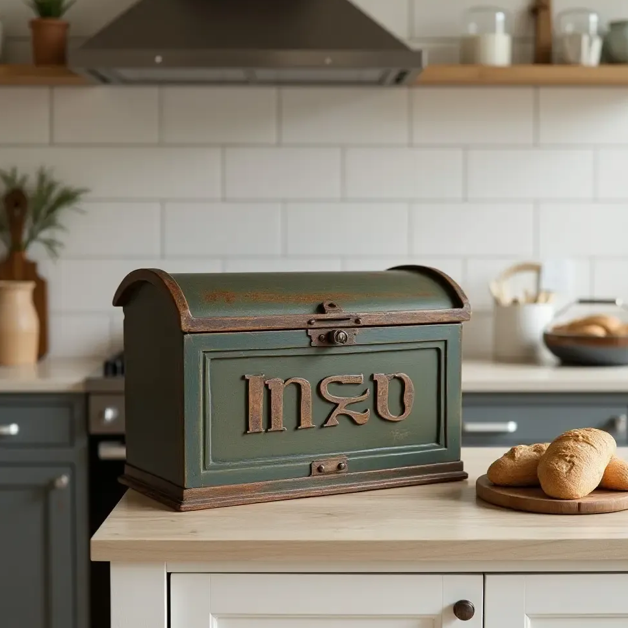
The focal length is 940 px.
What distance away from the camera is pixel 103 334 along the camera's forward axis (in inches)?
125

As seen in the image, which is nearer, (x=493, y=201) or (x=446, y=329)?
(x=446, y=329)

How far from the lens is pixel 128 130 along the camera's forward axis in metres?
3.14

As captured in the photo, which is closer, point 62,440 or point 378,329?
point 378,329

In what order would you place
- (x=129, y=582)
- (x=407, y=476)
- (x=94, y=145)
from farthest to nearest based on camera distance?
(x=94, y=145) > (x=407, y=476) > (x=129, y=582)

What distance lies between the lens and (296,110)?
3.15 metres

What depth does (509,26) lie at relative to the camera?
312 centimetres

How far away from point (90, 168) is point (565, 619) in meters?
2.43

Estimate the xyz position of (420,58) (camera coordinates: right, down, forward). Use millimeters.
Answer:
(296, -710, 2621)

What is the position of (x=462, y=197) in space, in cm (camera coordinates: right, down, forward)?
(50, -39, 319)

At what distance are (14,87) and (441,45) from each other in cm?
142

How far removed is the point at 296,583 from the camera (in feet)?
3.61

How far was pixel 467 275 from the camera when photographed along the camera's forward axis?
3.21 m

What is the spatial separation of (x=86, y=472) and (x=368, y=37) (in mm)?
1439

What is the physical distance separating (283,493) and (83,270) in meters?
2.08

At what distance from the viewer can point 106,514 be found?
102 inches

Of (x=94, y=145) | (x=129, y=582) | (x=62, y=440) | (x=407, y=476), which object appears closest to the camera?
(x=129, y=582)

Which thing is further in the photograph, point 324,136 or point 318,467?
point 324,136

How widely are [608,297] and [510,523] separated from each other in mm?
2259

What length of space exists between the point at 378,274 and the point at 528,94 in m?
1.97

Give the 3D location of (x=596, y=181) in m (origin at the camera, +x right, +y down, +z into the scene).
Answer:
(0.96, -0.45, 3.20)

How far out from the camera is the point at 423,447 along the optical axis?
1.36 meters

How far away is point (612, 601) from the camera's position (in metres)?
1.11
